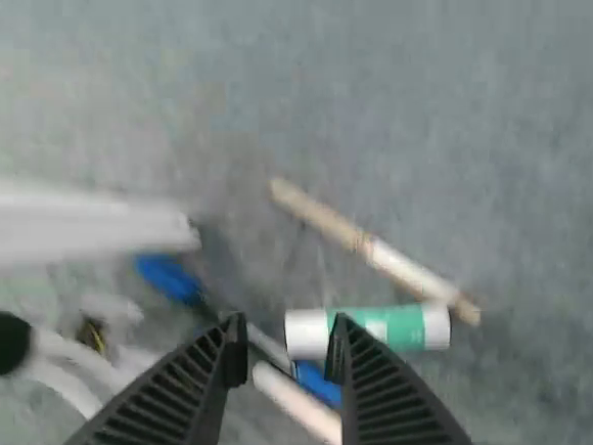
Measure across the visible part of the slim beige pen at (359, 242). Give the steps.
Real size ≈ 14.3 cm
Endpoints: (270, 187), (480, 318)
Size in the image = √((480 − 270)² + (318 − 187)²) = 248 px
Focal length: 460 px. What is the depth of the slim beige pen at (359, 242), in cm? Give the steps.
Distance = focal length × real size / size in the image = 460 × 14.3 / 248 = 26.5 cm
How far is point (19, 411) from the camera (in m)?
0.256
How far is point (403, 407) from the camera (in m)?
0.094
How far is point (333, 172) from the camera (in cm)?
29.0
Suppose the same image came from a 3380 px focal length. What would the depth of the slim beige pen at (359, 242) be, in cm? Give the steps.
Distance = focal length × real size / size in the image = 3380 × 14.3 / 248 = 194.9 cm
